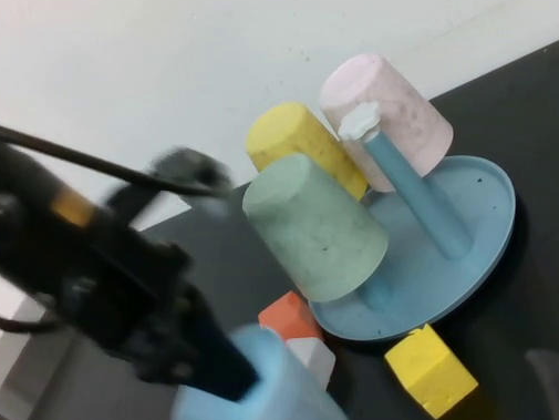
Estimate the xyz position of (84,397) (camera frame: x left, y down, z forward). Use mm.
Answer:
(194, 187, 674)

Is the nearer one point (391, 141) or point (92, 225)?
point (92, 225)

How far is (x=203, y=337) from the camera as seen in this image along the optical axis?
13.15 inches

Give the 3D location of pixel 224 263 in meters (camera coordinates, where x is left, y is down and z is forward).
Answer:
(0.056, 0.054, 0.679)

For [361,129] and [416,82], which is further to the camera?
[416,82]

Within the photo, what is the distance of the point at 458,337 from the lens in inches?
16.73

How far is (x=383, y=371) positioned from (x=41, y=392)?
17.85 inches

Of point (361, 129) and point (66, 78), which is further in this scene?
point (66, 78)

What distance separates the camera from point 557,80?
53.8 cm

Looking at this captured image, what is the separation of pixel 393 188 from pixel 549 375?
14.91 inches

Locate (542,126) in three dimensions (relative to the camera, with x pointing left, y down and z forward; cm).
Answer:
(-20.2, -6.4, 51.1)

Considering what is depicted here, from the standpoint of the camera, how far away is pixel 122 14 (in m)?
0.672

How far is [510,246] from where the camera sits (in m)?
0.449

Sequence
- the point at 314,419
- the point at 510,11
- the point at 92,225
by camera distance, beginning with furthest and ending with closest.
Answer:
1. the point at 510,11
2. the point at 314,419
3. the point at 92,225

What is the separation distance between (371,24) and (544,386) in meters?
0.555

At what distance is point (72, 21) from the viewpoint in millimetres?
692

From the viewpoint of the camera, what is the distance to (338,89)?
465 mm

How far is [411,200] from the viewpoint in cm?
44.7

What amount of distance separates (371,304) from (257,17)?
306mm

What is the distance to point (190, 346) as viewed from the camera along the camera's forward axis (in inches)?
12.92

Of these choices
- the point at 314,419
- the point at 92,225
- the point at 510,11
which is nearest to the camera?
the point at 92,225

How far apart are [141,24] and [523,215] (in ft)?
1.370

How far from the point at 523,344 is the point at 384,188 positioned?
147 millimetres
